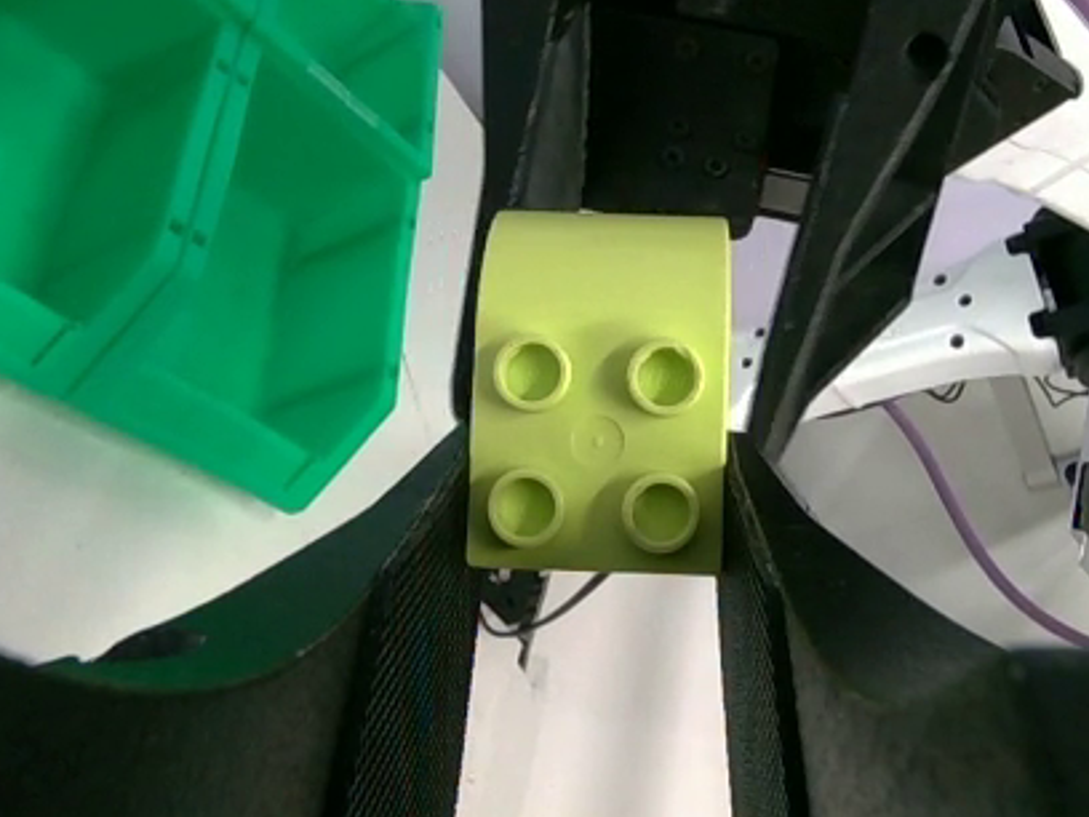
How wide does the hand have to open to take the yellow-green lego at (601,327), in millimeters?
Probably around 30 mm.

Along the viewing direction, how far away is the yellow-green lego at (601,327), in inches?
It's about 5.0 in away.

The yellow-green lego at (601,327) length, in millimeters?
Looks like 43 mm.

